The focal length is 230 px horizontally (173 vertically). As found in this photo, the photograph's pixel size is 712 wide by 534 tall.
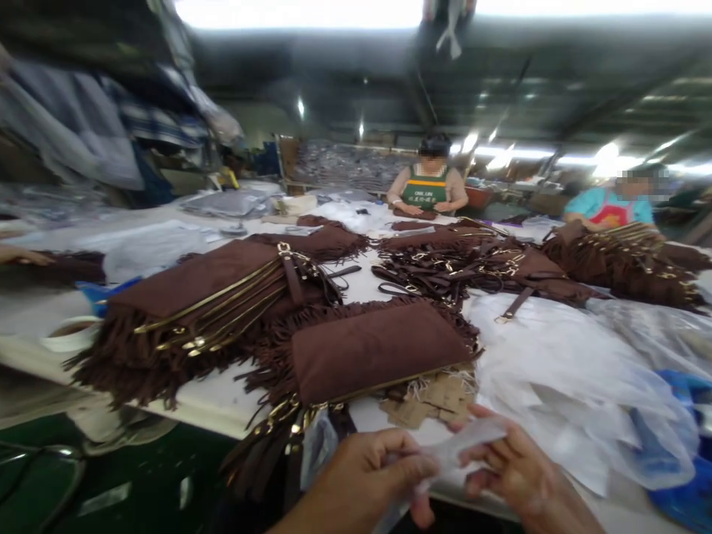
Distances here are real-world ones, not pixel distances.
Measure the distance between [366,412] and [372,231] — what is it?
3.510 feet

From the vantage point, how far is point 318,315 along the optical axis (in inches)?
19.27

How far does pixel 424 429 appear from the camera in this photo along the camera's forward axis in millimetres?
315

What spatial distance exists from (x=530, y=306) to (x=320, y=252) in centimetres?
71.8

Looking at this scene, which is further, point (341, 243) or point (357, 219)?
point (357, 219)

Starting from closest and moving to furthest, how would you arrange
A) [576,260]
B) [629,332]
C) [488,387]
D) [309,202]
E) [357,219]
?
[488,387] < [629,332] < [576,260] < [357,219] < [309,202]

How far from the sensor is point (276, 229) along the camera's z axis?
3.756ft

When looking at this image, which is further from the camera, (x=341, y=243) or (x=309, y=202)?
(x=309, y=202)

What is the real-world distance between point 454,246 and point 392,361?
0.759 m

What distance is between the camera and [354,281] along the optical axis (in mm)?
732

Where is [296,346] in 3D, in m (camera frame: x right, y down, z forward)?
(-0.095, 0.171, 0.387)

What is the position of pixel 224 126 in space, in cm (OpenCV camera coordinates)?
(-70.2, -100.6, 135.9)

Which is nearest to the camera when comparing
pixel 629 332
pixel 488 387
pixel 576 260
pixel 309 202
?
pixel 488 387

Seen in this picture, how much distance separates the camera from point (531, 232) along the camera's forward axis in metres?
1.242

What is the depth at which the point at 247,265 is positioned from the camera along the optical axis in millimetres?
528

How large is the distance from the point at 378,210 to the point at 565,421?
1308mm

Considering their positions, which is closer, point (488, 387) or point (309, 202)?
point (488, 387)

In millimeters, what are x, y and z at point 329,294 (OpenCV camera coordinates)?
(-65, 93, 601)

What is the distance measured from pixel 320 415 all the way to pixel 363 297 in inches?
14.37

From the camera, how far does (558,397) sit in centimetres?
35.4

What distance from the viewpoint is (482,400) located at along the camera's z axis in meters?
0.349

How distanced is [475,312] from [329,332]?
369 millimetres

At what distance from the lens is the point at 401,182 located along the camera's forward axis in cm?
173.8
